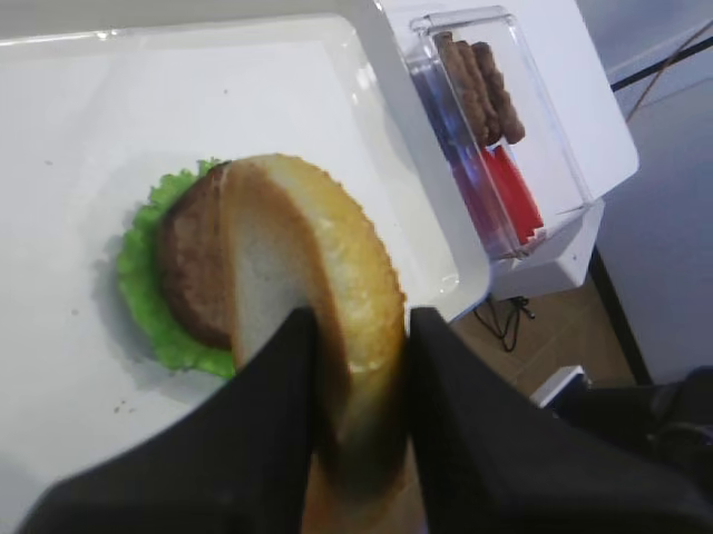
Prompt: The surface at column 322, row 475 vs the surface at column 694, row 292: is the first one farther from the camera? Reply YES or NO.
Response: NO.

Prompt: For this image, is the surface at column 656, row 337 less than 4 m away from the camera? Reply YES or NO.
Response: YES.

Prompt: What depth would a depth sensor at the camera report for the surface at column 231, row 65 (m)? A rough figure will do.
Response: The surface at column 231, row 65 appears at a camera distance of 0.34 m.

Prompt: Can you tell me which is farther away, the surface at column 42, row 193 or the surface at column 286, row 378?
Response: Given the surface at column 42, row 193 and the surface at column 286, row 378, the farther one from the lens is the surface at column 42, row 193.

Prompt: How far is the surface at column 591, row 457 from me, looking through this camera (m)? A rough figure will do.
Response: From the lens, the surface at column 591, row 457 is about 0.06 m away.

